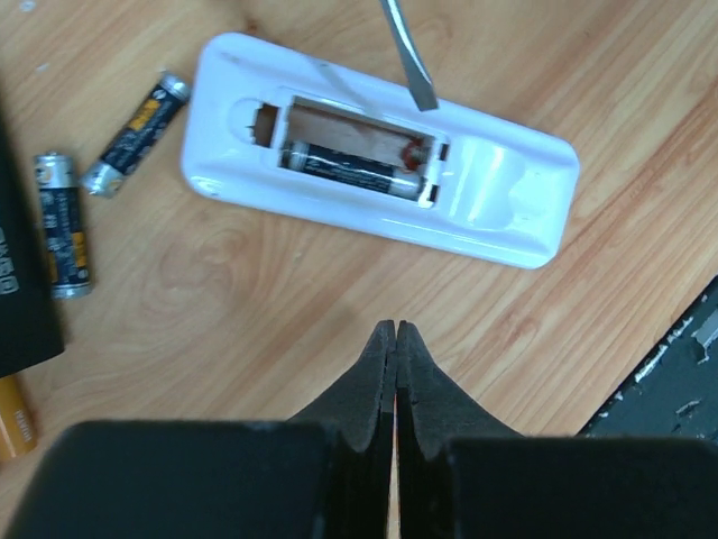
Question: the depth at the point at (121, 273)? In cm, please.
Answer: approx. 16.2 centimetres

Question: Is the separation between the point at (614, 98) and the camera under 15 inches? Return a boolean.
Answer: true

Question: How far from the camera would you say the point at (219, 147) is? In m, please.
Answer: approx. 0.143 metres

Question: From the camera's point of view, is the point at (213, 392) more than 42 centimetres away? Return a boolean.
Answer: false

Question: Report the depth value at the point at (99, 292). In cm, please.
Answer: approx. 16.2 centimetres

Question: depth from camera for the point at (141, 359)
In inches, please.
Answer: approx. 6.6 inches

